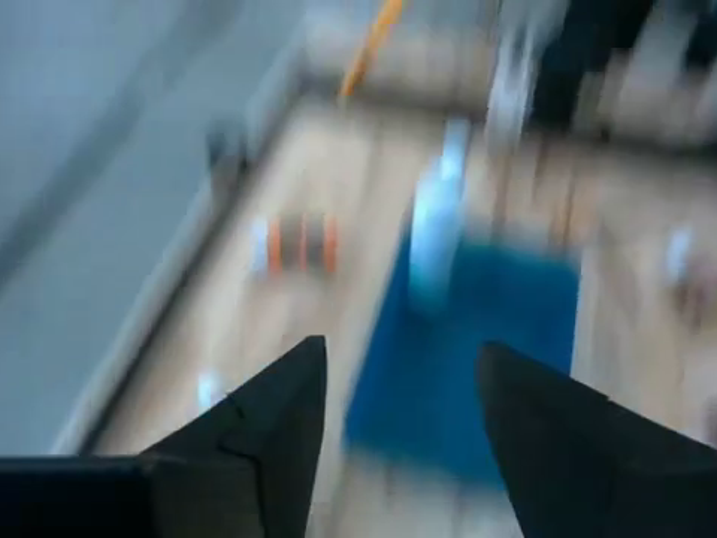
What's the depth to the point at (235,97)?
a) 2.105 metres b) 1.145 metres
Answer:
a
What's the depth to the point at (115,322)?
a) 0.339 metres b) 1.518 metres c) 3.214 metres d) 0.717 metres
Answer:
b
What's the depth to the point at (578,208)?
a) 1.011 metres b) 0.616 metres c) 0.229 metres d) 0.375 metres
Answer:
b
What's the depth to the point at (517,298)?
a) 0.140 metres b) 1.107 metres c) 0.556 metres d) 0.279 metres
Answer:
c
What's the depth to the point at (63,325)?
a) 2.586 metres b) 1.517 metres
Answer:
b
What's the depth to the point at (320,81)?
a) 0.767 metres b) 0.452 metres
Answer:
a
